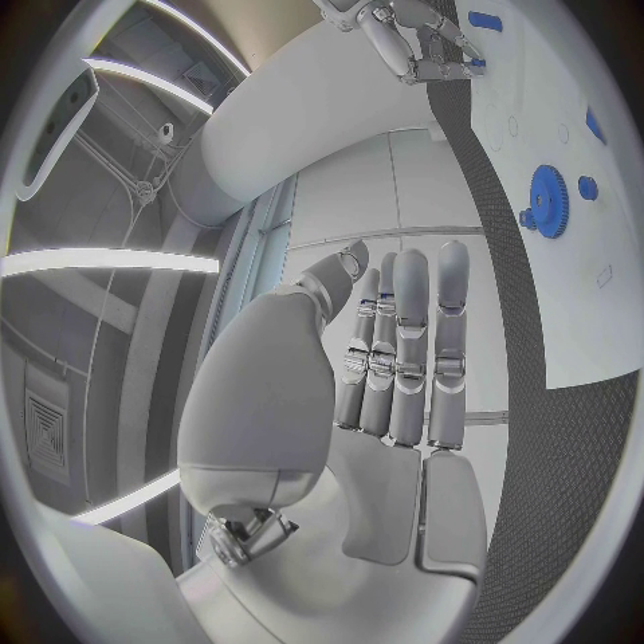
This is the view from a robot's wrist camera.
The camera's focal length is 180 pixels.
> Tell me the distance between the camera and the surface at 208,209. Report lengths in m.
1.6 m
> Tell me the distance between the camera and the surface at 172,285. Report lengths in m.
1.5 m
> Tell me the distance between the camera and the surface at 467,413. Report lengths in m.
0.7 m
> Tell me the distance between the camera and the surface at 297,195. Report lengths in m.
1.5 m
> Tell me the distance between the camera and the surface at 409,222. Report lengths in m.
1.1 m
> Tell me the distance between the camera and the surface at 326,165. Report lengths in m.
1.5 m
> How far is the surface at 251,211 from where the picture was taken? Report lengths in m.
2.2 m
> What's the spatial distance between the surface at 297,195 and the surface at 409,222? Report lengths in m.
1.0 m
